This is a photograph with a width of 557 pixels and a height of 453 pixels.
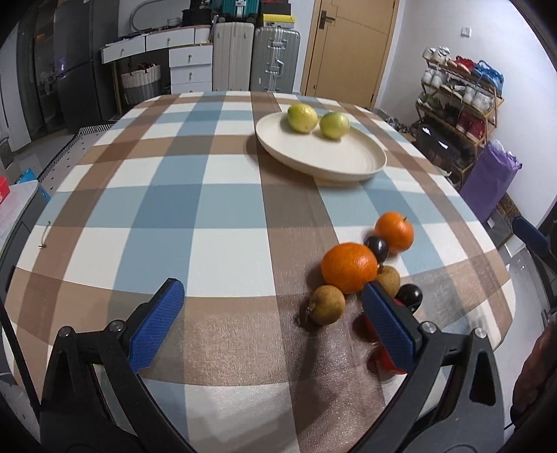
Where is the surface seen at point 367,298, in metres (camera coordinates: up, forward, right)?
(-0.043, 0.101, 0.051)

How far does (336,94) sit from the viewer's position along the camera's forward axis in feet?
6.880

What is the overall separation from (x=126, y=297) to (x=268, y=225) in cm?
14.1

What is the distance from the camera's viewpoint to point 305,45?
5.350 ft

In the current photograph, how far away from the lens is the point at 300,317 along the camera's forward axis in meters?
0.140

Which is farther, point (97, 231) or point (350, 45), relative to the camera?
point (350, 45)

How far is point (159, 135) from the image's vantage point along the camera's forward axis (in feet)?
1.009

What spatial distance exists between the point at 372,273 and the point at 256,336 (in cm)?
9.3

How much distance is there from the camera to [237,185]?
233 millimetres

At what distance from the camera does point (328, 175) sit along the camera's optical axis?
233 millimetres

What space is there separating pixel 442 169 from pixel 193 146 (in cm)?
104.5

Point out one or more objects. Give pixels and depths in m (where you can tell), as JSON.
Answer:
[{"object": "big orange", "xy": [349, 267], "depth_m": 0.136}, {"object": "shoe rack", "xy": [460, 105]}, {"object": "checked tablecloth", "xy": [209, 209], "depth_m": 0.203}, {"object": "brown fruit", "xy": [326, 305], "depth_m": 0.126}]

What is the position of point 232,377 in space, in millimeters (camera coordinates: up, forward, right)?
(-101, 106, -25)

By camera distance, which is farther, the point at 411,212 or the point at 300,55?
the point at 300,55

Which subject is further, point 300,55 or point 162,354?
point 300,55

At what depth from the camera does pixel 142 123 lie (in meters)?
0.346

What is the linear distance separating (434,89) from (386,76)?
43.86 inches

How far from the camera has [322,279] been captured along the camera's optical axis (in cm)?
16.4
